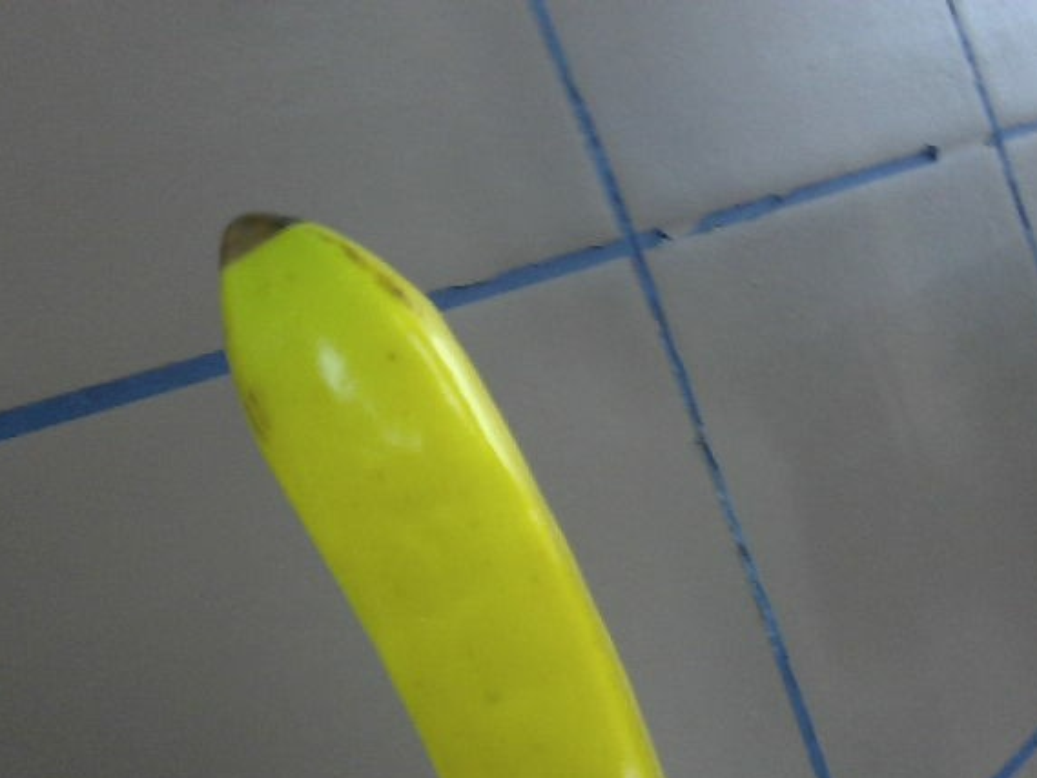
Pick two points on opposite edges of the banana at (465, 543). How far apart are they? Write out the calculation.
Physical size ≈ 3.6 cm
Endpoints: (351, 602), (546, 503)
Size in the image = sqrt((546 - 351)^2 + (602 - 503)^2) = 219 px
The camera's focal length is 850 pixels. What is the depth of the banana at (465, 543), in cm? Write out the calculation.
Depth = focal length * physical size / size in the image = 850 * 3.6 / 219 = 14.0 cm
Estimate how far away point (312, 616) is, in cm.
34.4
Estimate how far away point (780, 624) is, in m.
0.476
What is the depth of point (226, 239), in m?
0.157
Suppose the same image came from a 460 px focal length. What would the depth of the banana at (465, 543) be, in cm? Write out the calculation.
Depth = focal length * physical size / size in the image = 460 * 3.6 / 219 = 7.6 cm
